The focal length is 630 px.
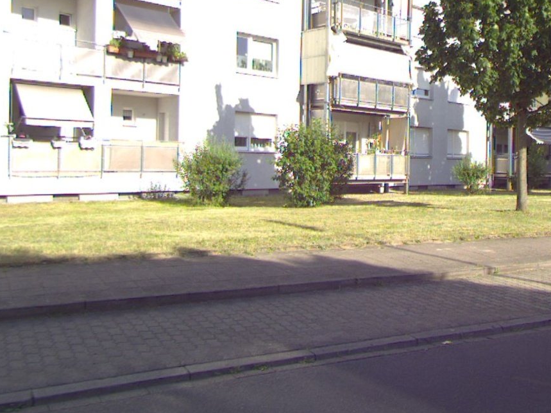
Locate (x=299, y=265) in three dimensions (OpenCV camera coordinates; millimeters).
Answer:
(305, 682, 7788)

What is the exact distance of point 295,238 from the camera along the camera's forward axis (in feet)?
31.2

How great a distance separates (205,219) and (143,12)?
1042cm

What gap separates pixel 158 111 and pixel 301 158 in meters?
7.99

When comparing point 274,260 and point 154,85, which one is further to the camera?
point 154,85

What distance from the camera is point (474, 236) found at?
33.9 ft

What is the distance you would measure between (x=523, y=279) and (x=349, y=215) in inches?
210

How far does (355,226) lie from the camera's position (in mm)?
11040

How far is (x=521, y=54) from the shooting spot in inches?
529

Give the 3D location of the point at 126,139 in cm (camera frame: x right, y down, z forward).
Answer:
(-461, -204, 2028)

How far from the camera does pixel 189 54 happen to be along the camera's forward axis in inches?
848

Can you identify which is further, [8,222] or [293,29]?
[293,29]

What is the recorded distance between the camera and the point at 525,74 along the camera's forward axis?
44.2 feet

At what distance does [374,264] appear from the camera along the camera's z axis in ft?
26.3

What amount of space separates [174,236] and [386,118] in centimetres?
1951

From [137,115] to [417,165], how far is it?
13931mm

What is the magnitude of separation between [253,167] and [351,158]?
189 inches

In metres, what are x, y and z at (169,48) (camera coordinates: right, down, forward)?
(-3.42, -4.92, 20.57)

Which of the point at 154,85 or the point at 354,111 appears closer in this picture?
the point at 154,85

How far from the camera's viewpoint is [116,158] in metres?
20.1

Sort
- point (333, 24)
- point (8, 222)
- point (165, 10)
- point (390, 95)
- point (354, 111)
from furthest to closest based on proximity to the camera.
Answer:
1. point (354, 111)
2. point (390, 95)
3. point (333, 24)
4. point (165, 10)
5. point (8, 222)

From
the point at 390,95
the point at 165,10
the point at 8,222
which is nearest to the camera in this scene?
the point at 8,222

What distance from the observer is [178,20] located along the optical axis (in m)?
21.2
